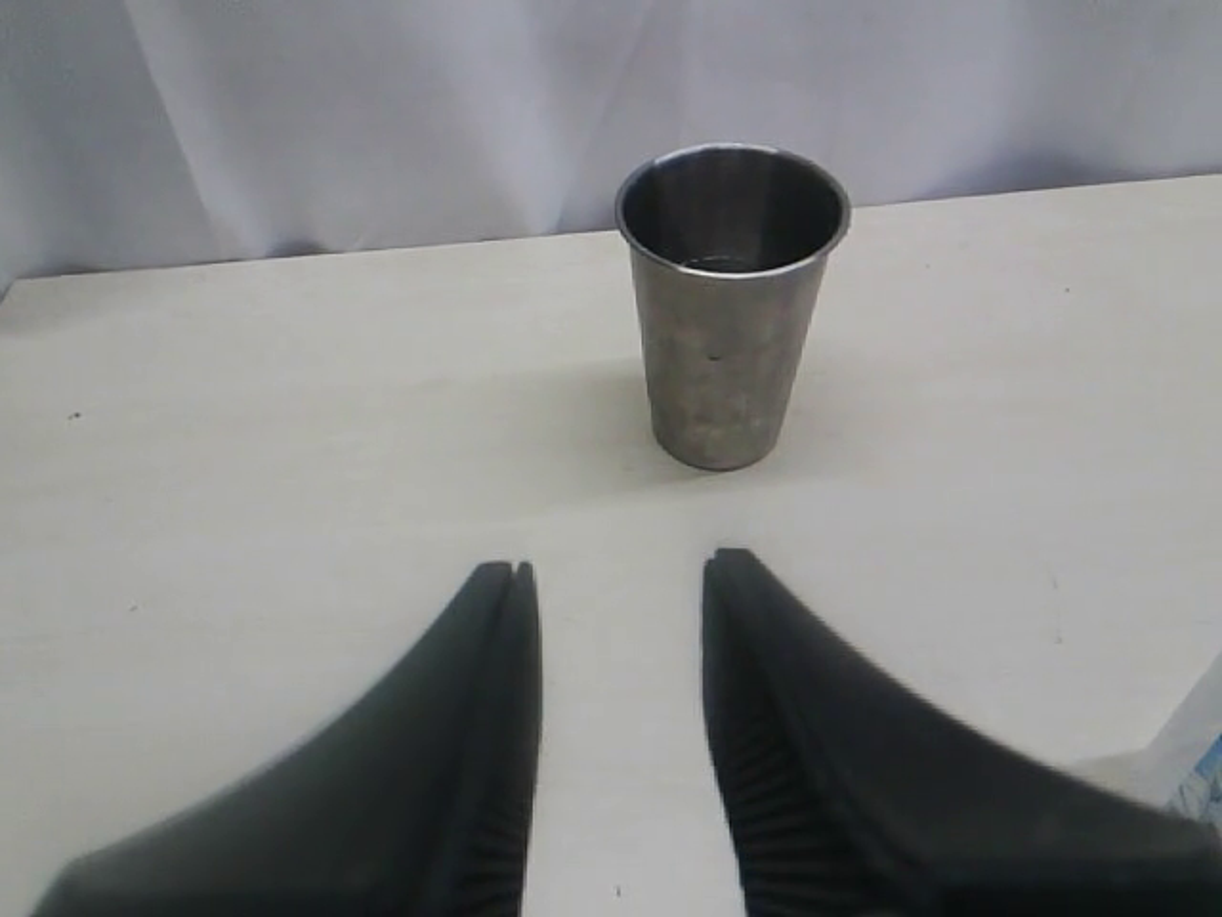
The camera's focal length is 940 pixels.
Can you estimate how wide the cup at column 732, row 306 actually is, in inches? 2.9 in
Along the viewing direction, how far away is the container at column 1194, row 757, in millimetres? 283 mm
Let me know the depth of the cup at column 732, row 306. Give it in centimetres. 34.4 cm
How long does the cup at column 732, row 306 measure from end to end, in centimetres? 13.5 cm
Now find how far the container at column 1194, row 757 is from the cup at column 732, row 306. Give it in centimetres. 20.1 cm
